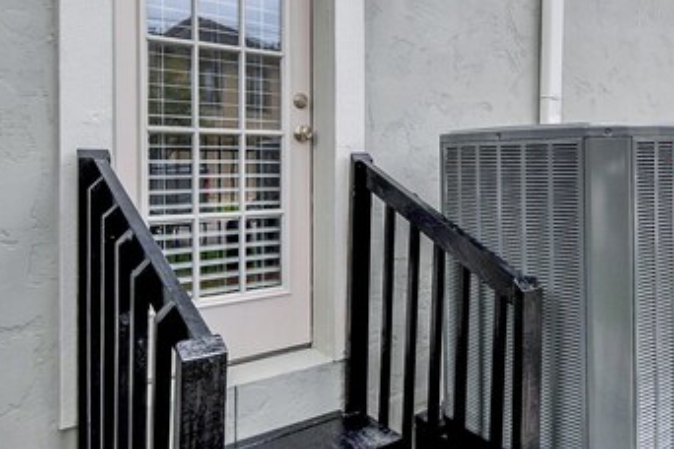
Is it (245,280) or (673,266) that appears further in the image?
(245,280)

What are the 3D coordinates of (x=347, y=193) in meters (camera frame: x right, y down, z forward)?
(0.05, -0.12, 2.29)

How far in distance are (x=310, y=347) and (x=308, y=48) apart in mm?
1160

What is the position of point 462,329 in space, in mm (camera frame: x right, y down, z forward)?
(423, 348, 2025)

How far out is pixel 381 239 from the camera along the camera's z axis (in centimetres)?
242

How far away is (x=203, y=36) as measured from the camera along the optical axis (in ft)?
6.82

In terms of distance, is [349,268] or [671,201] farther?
[349,268]

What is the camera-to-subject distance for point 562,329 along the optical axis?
1811mm

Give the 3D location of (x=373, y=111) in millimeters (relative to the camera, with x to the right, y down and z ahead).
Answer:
(149, -456, 2373)

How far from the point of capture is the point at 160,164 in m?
2.04

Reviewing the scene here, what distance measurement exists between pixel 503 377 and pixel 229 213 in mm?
1077

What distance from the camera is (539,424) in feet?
5.82

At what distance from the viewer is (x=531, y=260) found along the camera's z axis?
1884 millimetres

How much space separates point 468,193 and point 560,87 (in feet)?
4.00

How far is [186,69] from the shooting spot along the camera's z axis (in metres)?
2.06

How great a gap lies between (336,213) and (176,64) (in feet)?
2.52

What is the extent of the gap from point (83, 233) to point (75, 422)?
0.54 meters

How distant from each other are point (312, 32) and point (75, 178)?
104 cm

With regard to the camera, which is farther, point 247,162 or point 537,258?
point 247,162

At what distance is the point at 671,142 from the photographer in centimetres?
177

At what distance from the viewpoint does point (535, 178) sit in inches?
72.8
